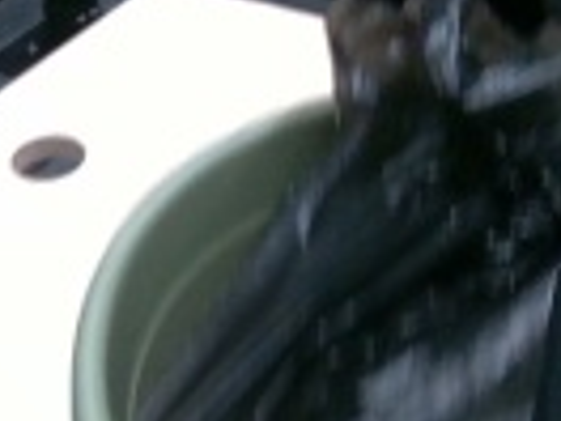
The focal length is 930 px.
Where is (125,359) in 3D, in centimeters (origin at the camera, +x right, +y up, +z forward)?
(-4.1, -3.9, 23.8)

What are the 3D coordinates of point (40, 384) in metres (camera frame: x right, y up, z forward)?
(-0.122, -0.089, 0.454)

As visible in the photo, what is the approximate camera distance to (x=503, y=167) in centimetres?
22.1

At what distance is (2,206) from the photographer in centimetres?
56.2

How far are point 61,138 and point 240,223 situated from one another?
36.1 cm

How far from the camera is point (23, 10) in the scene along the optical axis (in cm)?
214.4

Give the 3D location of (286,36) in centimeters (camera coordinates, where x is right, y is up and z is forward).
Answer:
(0.2, 13.3, 72.3)

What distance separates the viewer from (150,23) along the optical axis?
739 mm

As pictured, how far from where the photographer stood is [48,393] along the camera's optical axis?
1.476 ft

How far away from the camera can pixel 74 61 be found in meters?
0.694

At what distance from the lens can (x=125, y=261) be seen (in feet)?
0.790

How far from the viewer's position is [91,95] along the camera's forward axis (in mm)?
657

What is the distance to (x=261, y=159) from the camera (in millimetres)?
285

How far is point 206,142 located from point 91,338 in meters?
0.406
